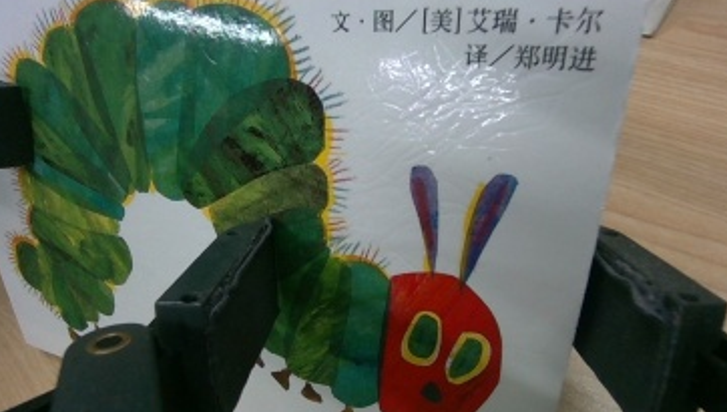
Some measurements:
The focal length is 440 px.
The estimated depth of the cover at x=356, y=99 from the camera is 7.4 cm.
Comparing the spot at pixel x=97, y=173 and the spot at pixel x=398, y=322, the more distant object is the spot at pixel x=97, y=173.
Weighing the spot at pixel x=573, y=220 against the spot at pixel x=119, y=37 for camera distance, the nearer is the spot at pixel x=573, y=220.
Seen from the camera, of the spot at pixel x=227, y=131 and the spot at pixel x=559, y=155 the further one is the spot at pixel x=227, y=131.
Seen from the camera, the spot at pixel x=338, y=93 lies at a depth of 7.5 cm.
